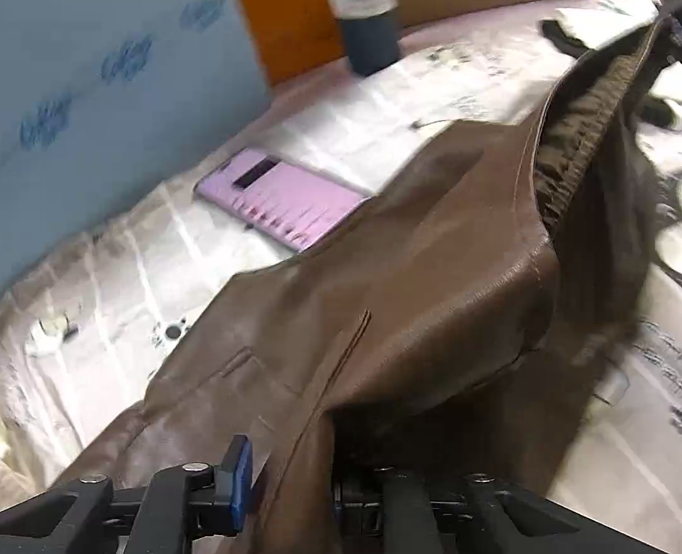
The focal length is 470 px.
purple phone position in the image: (x=283, y=202)
